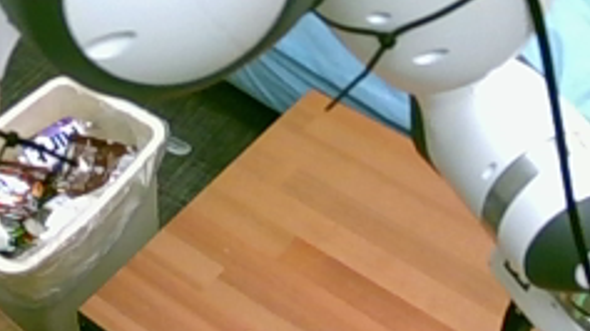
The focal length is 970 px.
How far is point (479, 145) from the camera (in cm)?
61.2
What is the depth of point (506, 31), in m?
0.420
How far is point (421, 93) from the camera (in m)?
0.622
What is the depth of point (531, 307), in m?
0.764
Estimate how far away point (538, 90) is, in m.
0.625
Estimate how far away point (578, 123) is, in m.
0.603
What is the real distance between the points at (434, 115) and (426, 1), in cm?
24.4
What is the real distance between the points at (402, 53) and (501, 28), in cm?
4.4
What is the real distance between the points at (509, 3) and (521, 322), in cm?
44.9
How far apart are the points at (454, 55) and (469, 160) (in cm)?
21.0
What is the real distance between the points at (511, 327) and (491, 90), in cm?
26.5
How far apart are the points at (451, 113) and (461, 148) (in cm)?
2.5
